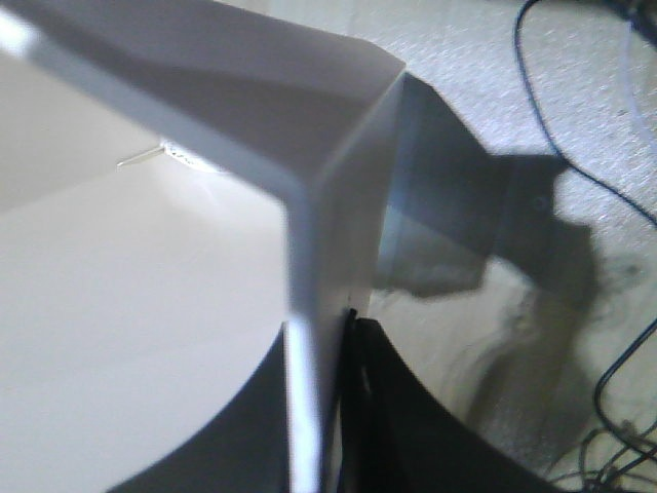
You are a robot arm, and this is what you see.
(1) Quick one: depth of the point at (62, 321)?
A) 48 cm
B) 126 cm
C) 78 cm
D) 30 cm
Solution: D)
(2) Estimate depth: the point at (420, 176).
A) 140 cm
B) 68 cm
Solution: B)
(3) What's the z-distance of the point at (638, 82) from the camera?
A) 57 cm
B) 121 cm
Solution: A)
